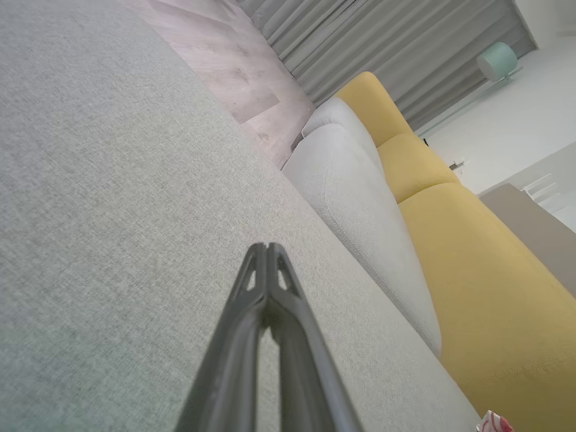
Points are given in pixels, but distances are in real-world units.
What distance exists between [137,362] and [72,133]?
0.436 feet

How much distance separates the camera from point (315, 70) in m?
3.405

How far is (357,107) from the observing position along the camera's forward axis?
2.705m

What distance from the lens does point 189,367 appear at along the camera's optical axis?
141 millimetres

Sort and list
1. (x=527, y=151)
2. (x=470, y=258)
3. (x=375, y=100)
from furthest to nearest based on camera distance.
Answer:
(x=375, y=100), (x=527, y=151), (x=470, y=258)

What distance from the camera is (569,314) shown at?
28.76 inches

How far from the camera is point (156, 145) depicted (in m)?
0.212

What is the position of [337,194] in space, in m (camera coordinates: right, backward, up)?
(0.116, -0.712, 0.052)

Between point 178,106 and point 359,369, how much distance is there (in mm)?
295

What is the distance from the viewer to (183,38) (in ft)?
4.605

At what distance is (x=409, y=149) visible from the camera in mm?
2219

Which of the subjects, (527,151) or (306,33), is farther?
(306,33)

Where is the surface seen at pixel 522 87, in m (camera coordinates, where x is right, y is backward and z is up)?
(1.955, -2.559, 1.072)

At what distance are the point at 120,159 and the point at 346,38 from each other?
3651 millimetres

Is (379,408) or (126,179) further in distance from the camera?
(379,408)

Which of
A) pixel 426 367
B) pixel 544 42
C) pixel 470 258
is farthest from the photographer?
pixel 544 42

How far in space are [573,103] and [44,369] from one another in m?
2.708

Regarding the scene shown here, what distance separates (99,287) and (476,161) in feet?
8.095

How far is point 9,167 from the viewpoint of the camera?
0.402ft

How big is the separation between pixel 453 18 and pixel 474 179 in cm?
205.8

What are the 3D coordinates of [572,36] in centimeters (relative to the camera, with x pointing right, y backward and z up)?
(253.5, -269.1, 160.1)

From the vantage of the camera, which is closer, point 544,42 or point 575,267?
point 575,267

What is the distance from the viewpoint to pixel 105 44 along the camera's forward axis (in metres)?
0.242
